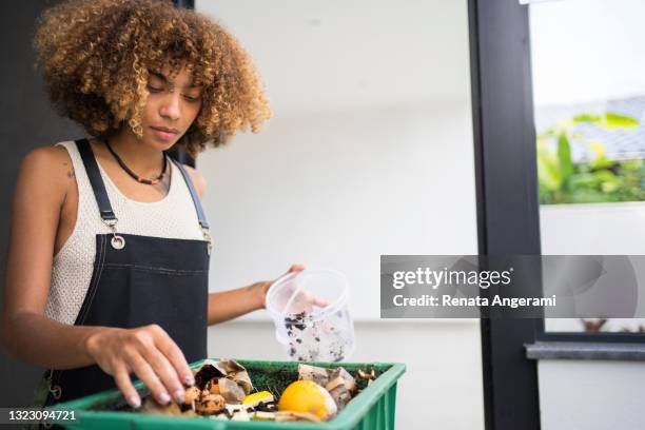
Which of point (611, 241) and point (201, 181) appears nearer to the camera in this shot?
point (201, 181)

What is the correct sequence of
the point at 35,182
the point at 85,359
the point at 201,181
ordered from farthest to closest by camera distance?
1. the point at 201,181
2. the point at 35,182
3. the point at 85,359

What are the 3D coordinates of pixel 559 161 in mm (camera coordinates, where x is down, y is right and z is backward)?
(-345, 1535, -3811)

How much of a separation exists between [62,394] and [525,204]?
147cm

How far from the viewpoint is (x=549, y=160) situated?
12.6 feet

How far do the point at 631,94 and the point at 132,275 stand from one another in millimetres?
1826

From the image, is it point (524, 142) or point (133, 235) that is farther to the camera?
point (524, 142)

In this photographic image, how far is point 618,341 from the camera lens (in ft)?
6.23

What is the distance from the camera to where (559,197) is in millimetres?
3861

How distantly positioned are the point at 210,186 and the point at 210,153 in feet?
0.41

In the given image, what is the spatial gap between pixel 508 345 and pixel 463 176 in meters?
0.57

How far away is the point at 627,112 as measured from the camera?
2098mm

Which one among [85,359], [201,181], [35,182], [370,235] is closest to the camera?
[85,359]

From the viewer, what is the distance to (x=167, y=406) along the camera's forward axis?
76cm

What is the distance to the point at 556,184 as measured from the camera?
3801 mm

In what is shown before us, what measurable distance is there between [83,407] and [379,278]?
138cm

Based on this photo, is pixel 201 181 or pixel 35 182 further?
pixel 201 181

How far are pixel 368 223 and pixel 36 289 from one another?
1.19m

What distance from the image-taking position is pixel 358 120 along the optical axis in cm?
208

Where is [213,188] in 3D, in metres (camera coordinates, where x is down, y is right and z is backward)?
(-0.10, -0.41, -2.21)

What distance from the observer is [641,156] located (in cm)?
215

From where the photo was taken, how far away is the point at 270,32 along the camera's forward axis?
7.25ft

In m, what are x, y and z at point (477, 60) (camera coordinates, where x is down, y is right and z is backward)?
(-0.53, 0.53, -2.02)
